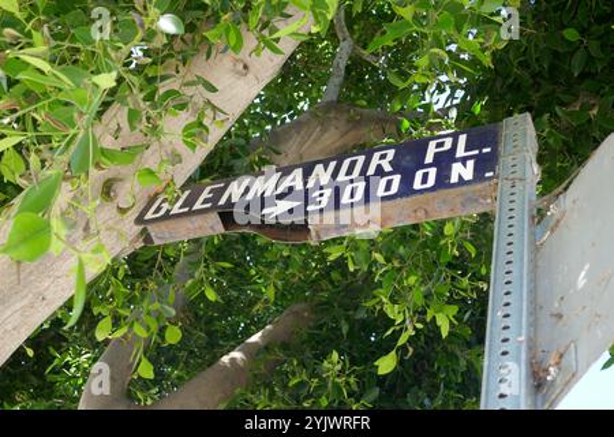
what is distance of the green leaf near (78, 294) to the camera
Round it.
About 153 cm from the camera.
